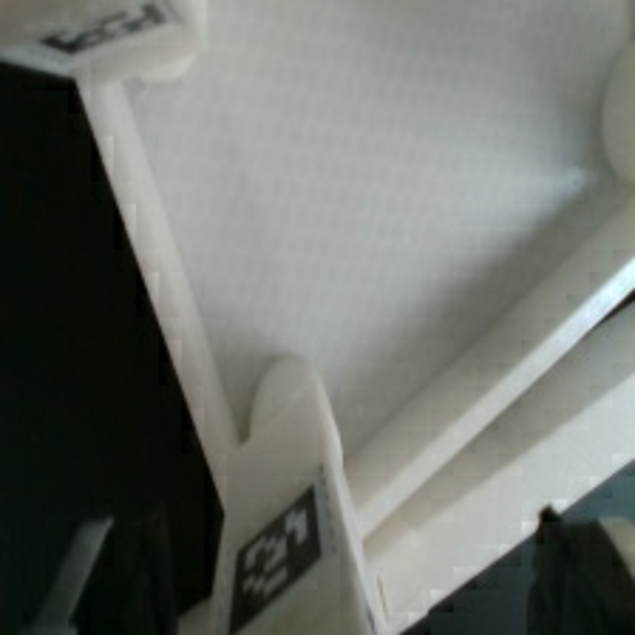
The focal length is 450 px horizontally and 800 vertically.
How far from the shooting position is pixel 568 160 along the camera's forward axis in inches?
7.32

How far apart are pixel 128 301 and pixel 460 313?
131 mm

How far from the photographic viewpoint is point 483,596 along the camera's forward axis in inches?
8.20

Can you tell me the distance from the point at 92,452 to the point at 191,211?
65mm

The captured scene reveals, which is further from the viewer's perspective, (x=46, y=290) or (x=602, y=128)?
(x=602, y=128)

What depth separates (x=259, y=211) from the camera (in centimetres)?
17.0

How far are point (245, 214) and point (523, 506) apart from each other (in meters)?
0.123

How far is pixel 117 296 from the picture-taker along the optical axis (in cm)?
16.6

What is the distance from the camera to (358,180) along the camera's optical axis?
174 mm

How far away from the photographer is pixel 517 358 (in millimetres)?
173

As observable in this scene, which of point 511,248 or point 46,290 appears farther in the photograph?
point 511,248

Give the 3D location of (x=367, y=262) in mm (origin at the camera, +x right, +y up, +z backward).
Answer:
(18, 11, -179)

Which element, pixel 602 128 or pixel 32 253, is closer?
pixel 32 253

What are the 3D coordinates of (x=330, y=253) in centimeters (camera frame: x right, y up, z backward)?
(0.3, 1.3, -17.6)

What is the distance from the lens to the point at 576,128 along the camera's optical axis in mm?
185

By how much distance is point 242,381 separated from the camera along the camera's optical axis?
0.581ft

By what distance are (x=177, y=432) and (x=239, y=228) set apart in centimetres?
5.2

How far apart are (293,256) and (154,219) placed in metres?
0.051

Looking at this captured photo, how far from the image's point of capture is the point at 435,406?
0.180 metres

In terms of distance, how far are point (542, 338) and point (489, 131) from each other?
50mm

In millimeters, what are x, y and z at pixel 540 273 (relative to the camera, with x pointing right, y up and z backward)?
(92, 9, -190)
